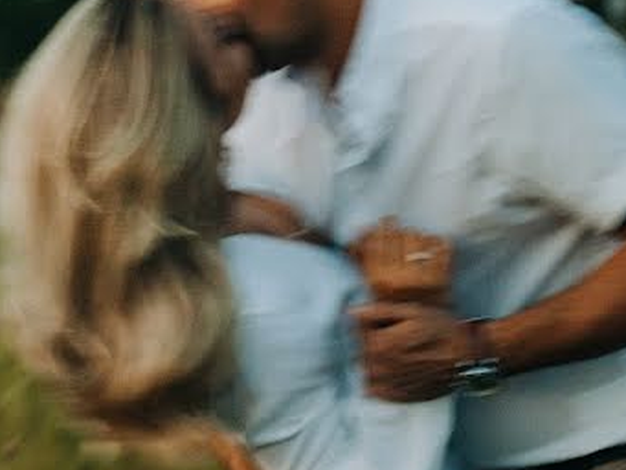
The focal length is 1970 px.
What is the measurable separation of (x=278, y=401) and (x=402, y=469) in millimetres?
172

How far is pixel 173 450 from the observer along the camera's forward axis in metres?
2.43

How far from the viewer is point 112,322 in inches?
90.8

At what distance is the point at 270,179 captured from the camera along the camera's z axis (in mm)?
2675

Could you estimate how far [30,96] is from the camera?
7.65 feet

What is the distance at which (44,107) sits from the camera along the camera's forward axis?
7.59 feet

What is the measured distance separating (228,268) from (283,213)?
0.29m

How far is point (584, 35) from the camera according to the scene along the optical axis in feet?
7.91

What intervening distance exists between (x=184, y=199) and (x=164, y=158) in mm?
65

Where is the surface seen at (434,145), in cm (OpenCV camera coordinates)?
(15, -11, 248)

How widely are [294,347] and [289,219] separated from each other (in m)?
0.32

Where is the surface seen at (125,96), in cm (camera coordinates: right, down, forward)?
(-22, -16, 227)

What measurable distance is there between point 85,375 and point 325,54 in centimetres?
57

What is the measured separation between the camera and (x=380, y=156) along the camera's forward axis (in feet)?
8.30

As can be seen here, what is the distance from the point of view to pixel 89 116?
2.28 m

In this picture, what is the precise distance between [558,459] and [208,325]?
60cm

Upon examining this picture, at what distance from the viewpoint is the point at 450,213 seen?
8.23 ft

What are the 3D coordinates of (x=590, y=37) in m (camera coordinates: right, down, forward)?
(0.34, -0.24, 2.41)
